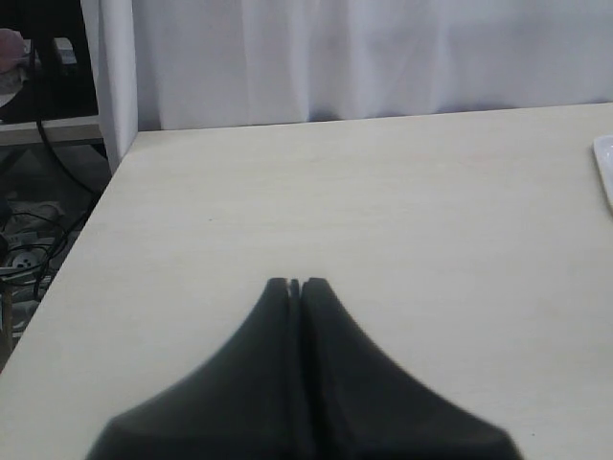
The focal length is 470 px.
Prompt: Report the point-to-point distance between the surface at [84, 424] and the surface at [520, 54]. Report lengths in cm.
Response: 66.6 centimeters

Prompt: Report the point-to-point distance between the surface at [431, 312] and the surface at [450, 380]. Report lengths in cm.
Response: 6.0 centimeters

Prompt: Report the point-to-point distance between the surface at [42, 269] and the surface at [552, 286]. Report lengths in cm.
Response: 150.5 centimeters

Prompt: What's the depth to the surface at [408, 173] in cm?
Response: 54.3 centimeters

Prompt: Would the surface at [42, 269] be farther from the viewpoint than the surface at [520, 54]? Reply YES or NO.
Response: YES

